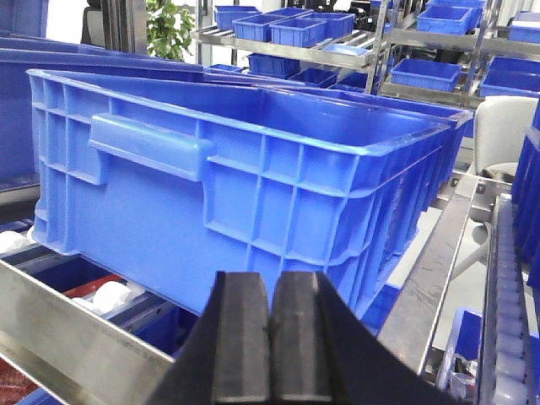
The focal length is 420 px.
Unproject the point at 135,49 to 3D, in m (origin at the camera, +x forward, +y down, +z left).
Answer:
(1.010, -0.337, 0.323)

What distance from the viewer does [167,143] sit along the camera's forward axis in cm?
28.7

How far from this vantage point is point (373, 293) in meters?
0.39

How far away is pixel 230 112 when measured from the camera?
2.098 feet

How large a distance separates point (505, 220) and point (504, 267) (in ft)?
0.79

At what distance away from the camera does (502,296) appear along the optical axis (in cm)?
47.3

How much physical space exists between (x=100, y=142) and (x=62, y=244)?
0.13m

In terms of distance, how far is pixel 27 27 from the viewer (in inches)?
41.60

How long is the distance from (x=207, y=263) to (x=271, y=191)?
3.24 inches

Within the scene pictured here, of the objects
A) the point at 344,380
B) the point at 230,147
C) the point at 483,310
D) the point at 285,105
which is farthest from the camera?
the point at 285,105

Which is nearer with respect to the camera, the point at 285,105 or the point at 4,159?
the point at 4,159

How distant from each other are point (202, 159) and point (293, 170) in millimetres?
64

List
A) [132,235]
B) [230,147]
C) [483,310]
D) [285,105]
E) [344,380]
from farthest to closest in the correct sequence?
[285,105] > [483,310] > [132,235] > [230,147] > [344,380]

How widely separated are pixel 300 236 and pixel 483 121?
1265mm

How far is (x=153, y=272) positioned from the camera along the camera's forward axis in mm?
342

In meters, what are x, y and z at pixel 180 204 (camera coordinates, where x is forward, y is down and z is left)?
(0.311, 0.012, 0.066)

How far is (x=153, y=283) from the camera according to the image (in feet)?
1.13

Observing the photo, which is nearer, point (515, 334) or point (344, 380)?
point (344, 380)

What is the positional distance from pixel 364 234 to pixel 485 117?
1228mm

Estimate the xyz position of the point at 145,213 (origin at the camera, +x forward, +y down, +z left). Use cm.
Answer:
(33.2, 2.0, 9.9)

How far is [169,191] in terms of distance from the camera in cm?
31.4

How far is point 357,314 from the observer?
36.5cm

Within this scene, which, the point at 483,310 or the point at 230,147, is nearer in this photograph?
the point at 230,147
